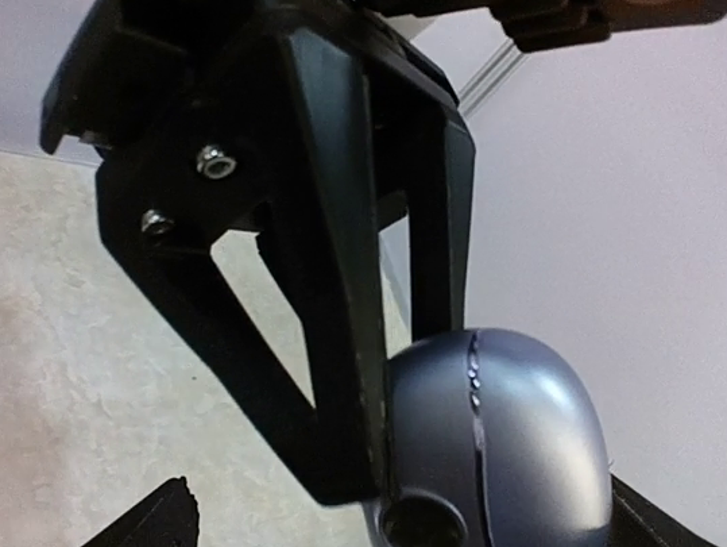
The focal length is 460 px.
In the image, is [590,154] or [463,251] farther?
[590,154]

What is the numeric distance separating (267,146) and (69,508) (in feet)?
1.272

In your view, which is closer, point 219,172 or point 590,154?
point 219,172

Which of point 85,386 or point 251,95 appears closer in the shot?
point 251,95

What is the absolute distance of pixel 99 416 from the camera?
1.179ft

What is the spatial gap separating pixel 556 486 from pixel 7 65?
623 millimetres

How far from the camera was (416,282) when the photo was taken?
0.336ft

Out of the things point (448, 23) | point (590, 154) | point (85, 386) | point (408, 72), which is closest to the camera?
point (408, 72)

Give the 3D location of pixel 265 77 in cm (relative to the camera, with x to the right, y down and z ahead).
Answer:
(-1.5, -2.8, 6.2)

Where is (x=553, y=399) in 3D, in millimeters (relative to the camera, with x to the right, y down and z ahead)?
(31, 20, 68)

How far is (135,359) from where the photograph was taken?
0.416 metres

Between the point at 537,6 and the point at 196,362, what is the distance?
461mm

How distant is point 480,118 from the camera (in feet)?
2.223

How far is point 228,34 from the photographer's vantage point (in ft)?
0.209

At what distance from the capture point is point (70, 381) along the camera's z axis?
35.9 centimetres

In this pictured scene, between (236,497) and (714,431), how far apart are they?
0.499 metres

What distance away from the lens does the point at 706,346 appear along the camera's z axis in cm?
39.7

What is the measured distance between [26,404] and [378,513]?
1.298 ft

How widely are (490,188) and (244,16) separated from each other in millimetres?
630

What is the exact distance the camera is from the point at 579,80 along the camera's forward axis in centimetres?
54.5

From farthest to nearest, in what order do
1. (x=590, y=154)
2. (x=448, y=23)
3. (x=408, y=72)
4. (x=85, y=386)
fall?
(x=448, y=23)
(x=590, y=154)
(x=85, y=386)
(x=408, y=72)

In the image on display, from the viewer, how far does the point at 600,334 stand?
0.499 metres

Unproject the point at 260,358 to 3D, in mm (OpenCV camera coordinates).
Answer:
(-20, 17, 88)
